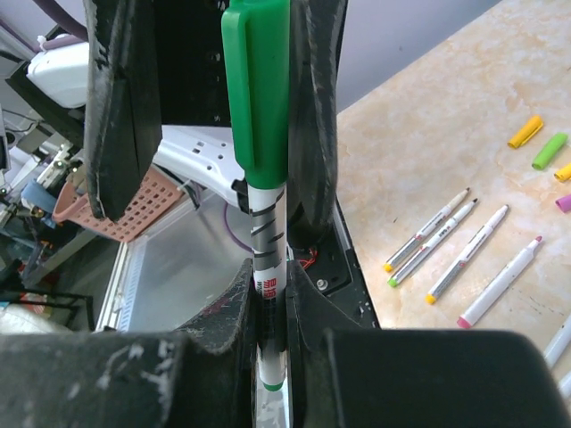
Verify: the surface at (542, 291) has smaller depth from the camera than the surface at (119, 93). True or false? False.
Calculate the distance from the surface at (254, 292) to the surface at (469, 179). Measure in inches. 15.0 inches.
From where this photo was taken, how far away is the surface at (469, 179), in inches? 15.9 inches.
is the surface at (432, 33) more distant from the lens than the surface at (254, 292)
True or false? True.
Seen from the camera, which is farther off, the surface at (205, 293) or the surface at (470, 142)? The surface at (205, 293).
